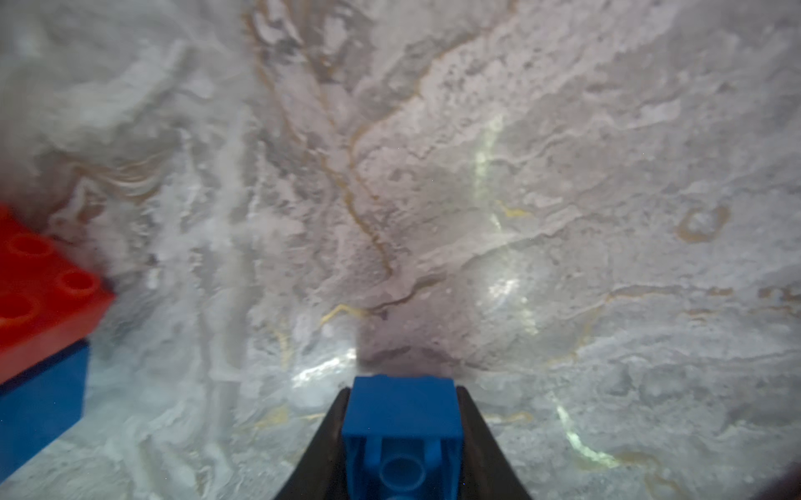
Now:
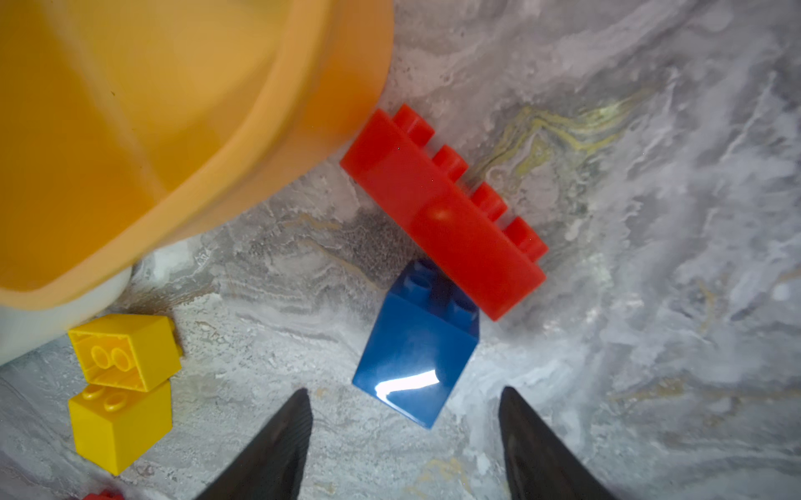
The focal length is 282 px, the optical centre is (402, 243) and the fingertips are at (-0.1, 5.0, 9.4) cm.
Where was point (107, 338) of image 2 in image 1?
out of view
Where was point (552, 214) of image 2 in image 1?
[127, 264]
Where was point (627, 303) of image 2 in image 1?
[221, 345]
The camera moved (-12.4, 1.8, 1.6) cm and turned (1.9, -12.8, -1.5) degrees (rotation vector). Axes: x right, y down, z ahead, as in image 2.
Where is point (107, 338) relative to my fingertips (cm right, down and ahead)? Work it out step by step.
In image 1: out of view, so can't triangulate
Depth by eye ≈ 14.7 cm
Right of the camera ≈ -15.5 cm
Down from the camera ≈ 4.6 cm
Offset = (right, down, depth) - fingertips = (-15.5, 4.6, 14.7) - (-0.1, 5.0, 9.4) = (-15.4, -0.4, 5.3) cm
Is that point where the fingertips would close? no
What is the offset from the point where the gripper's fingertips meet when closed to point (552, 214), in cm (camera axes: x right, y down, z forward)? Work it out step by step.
In image 1: (127, 264)
Lens distortion: small
Corrected for the turn = (127, 264) rotated by (-1.9, 12.8, 1.5) degrees = (228, 264)
Parallax in x = 228 - 552 = -324 px
Pixels from centre = 228 - 402 = -174 px
Depth = (focal length * move right - pixels from centre * move ahead) / parallax = (282 * (-12.4) - (-174) * 1.6) / (-324) = (-3496.8 - (-278.4)) / (-324) = -3218.4 / (-324) = 9.9 cm
Right of the camera = (x - centre x) * depth / focal length = (552 - 402) * 9.9 / 282 = 5.3 cm
Down from the camera = (y - centre y) * depth / focal length = (214 - 243) * 9.9 / 282 = -1.0 cm
Offset = (right, down, depth) - fingertips = (5.3, -1.0, 9.9) - (-0.1, 5.0, 9.4) = (5.4, -6.0, 0.5) cm
Is that point where the fingertips would close? no
